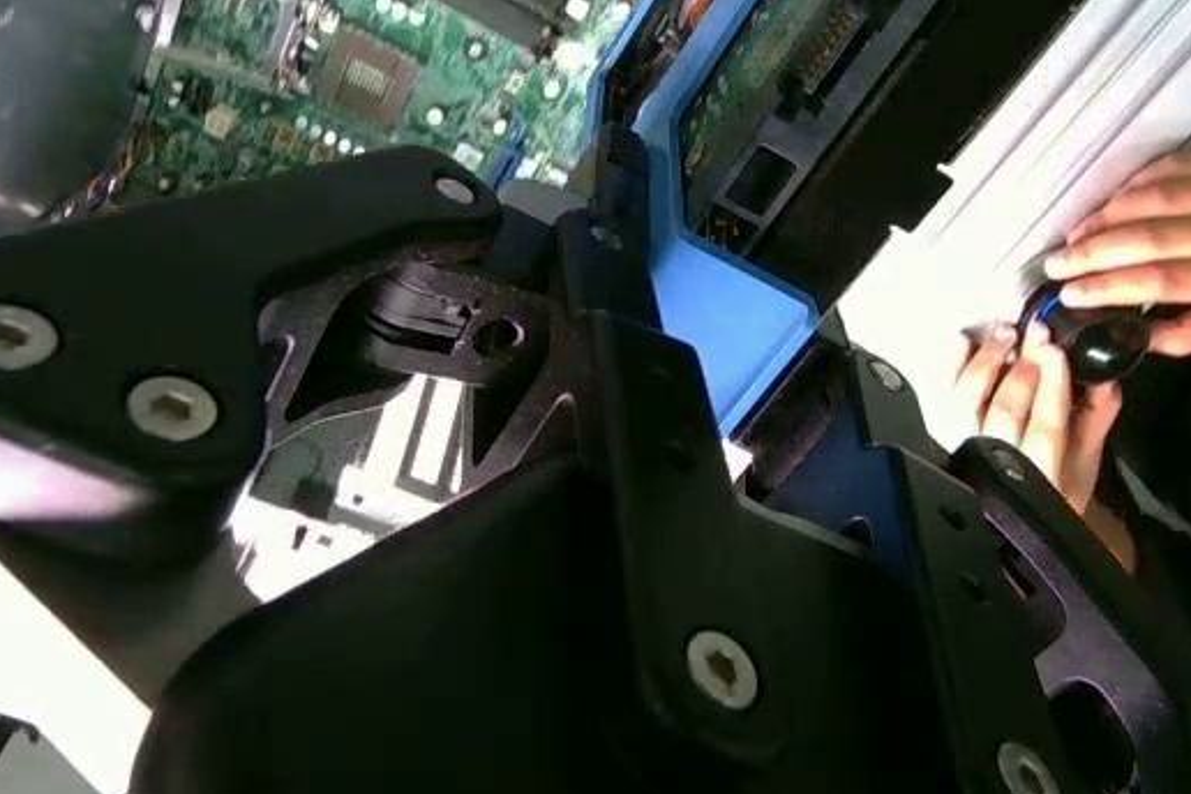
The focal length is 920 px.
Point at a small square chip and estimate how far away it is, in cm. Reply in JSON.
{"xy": [368, 77], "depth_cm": 42.6}
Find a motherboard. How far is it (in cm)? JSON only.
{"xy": [351, 1], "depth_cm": 40.8}
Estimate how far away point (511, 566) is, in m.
0.07
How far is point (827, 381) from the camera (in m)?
0.13
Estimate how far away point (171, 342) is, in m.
0.07
